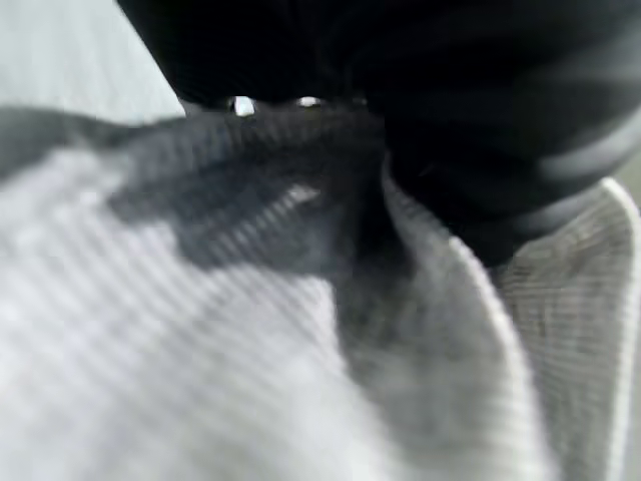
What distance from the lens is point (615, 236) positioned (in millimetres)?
66

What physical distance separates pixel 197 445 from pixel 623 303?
9.1 cm

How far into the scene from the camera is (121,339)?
6.3cm

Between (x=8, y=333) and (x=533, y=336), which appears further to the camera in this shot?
(x=533, y=336)

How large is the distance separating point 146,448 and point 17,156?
0.065 meters

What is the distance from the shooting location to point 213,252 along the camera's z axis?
0.080 m

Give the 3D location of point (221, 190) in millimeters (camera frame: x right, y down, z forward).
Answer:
(-28, -18, 83)

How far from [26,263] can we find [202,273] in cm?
3.2

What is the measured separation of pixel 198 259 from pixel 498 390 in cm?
7.1

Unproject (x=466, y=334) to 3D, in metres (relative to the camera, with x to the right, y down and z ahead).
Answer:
(0.030, 0.016, 0.068)

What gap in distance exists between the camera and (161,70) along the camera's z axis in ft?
0.247

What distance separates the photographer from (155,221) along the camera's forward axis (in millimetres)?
74

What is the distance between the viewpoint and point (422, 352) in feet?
0.239

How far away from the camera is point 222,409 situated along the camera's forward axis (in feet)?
0.208

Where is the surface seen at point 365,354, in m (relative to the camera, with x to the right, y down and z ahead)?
(0.009, 0.023, 0.074)

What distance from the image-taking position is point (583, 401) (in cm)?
6.3

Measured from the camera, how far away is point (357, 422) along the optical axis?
6.4 centimetres

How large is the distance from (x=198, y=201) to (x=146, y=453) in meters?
0.056

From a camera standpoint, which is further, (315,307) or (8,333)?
(315,307)

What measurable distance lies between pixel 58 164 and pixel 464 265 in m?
0.098
